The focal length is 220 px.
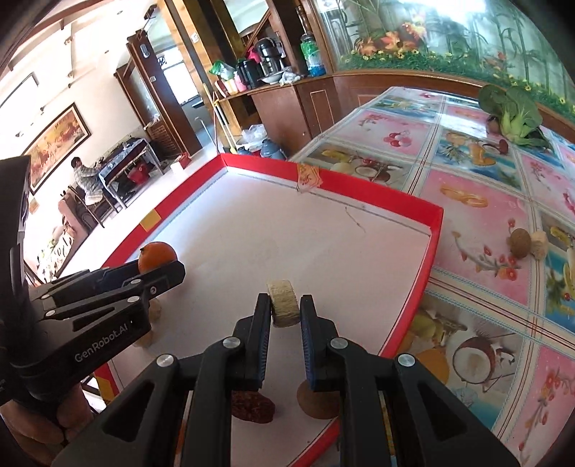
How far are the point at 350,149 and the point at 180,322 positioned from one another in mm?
264

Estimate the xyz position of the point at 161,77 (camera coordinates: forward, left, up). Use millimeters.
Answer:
(2245, 1862, 2509)

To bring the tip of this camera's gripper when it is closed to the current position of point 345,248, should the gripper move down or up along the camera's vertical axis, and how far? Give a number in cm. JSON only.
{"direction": "up", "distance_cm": 3.3}

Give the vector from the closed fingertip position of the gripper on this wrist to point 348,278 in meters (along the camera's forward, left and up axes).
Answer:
(0.013, -0.041, 0.013)

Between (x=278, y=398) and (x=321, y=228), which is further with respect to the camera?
(x=321, y=228)

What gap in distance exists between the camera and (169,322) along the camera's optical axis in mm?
152

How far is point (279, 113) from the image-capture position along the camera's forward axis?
52.57 inches

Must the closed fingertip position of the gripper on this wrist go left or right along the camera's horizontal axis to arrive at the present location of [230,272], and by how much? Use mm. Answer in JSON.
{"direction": "left", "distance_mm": 44}

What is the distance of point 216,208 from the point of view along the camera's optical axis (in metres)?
0.230

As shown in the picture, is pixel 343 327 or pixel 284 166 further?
pixel 284 166

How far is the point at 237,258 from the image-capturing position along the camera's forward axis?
0.585ft

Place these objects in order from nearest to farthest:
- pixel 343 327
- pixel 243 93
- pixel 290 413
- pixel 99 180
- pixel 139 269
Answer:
pixel 290 413 → pixel 343 327 → pixel 139 269 → pixel 243 93 → pixel 99 180

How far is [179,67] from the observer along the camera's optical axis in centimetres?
329.8

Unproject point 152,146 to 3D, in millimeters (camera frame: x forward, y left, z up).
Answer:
(3374, 2529, 1839)

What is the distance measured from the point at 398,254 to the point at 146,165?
423.7cm

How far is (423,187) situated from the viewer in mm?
184

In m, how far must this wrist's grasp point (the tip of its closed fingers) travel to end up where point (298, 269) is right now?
0.035

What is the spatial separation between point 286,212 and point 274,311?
0.106m

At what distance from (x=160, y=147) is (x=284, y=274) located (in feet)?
14.427

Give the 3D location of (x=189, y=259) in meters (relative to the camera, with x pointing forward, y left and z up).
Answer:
(0.192, 0.088, -0.015)

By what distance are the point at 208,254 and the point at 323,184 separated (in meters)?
0.120

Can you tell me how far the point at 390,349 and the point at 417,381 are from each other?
41mm

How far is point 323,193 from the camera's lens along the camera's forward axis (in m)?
0.198

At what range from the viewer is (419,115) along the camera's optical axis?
291 mm

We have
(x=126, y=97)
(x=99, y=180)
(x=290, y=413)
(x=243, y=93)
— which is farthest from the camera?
(x=126, y=97)

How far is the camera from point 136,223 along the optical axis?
2.192 meters

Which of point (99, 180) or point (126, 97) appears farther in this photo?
point (126, 97)
